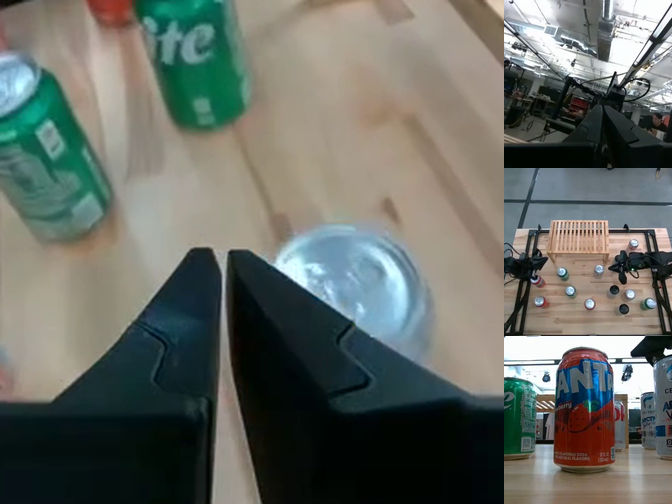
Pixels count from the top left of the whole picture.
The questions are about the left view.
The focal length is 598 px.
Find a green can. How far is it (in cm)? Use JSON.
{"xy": [202, 34], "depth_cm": 37.0}
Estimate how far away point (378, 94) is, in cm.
42.9
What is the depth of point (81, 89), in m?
0.51
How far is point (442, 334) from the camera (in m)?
0.32
